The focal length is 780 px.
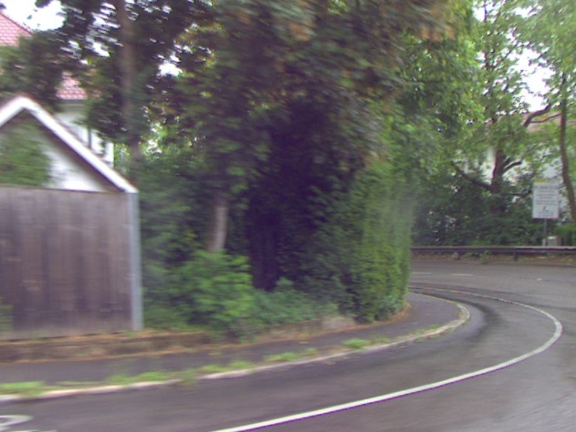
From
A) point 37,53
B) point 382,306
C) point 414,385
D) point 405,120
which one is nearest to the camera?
point 414,385

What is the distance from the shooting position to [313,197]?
1417 cm

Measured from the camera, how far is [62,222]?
9369 mm

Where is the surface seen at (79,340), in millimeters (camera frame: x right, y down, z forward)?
(-2560, 1477, 9258)

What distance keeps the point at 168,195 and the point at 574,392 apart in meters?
6.45

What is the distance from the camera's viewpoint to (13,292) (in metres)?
8.88

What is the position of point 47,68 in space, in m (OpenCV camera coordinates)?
(-3.81, -2.25, 11.95)

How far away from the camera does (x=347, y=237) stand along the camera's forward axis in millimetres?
14480

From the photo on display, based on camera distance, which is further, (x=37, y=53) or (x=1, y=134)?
(x=37, y=53)

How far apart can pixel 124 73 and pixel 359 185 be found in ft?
17.1

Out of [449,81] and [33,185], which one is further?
[449,81]

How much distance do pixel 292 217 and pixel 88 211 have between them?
5508 millimetres

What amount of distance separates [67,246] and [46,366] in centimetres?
173

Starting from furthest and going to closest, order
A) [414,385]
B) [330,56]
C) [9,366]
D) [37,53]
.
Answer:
[37,53], [330,56], [414,385], [9,366]

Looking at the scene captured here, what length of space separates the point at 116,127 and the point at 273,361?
218 inches

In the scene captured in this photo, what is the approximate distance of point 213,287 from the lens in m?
11.4

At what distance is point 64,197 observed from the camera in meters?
9.37

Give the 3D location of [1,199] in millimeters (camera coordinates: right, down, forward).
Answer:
(-3379, -199, 8765)

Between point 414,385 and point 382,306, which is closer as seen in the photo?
point 414,385

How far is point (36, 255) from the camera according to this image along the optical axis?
910 cm

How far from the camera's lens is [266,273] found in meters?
16.0

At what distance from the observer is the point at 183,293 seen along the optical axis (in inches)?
447

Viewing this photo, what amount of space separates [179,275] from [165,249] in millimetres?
430
